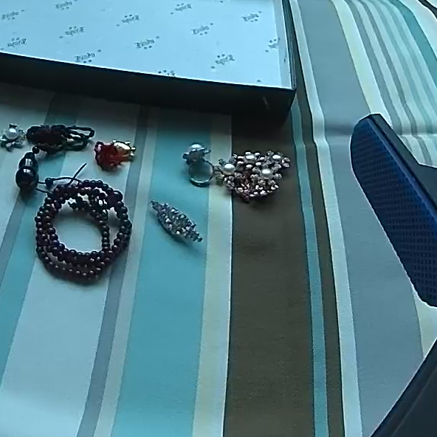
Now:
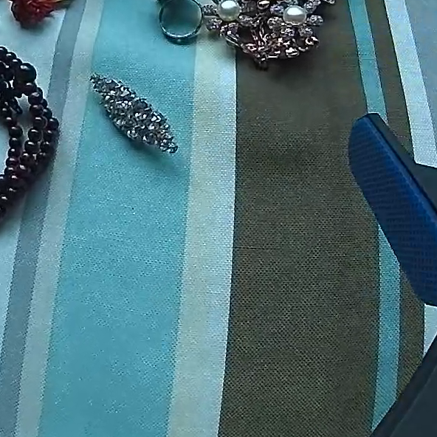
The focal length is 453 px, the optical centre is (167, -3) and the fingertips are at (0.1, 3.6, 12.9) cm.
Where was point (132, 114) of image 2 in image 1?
[175, 222]
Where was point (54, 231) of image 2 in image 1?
[129, 284]
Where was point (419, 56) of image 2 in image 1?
[338, 197]
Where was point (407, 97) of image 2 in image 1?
[328, 220]
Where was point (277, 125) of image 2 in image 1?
[254, 231]
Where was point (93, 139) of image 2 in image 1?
[151, 235]
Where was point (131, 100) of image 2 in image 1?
[175, 214]
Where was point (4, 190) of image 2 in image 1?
[102, 260]
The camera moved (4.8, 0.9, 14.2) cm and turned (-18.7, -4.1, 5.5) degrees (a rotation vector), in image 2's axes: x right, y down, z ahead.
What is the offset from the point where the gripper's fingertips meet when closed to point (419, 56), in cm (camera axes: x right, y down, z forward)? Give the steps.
In image 1: (338, 197)
Lens distortion: too large to triangulate
Depth ≈ 16.8 cm
Right of the camera ≈ 10.6 cm
Down from the camera ≈ 2.5 cm
Offset = (right, down, depth) − fingertips = (10.6, 2.5, 16.8) − (0.1, 3.6, 12.9) = (10.5, -1.1, 3.9) cm
Between the fingers? no
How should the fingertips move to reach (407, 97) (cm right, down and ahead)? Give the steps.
In image 1: (328, 220)
Lens distortion: too large to triangulate
Depth ≈ 15.7 cm
Right of the camera ≈ 9.4 cm
Down from the camera ≈ 4.0 cm
Offset = (right, down, depth) − fingertips = (9.4, 4.0, 15.7) − (0.1, 3.6, 12.9) = (9.3, 0.4, 2.8) cm
Between the fingers? no
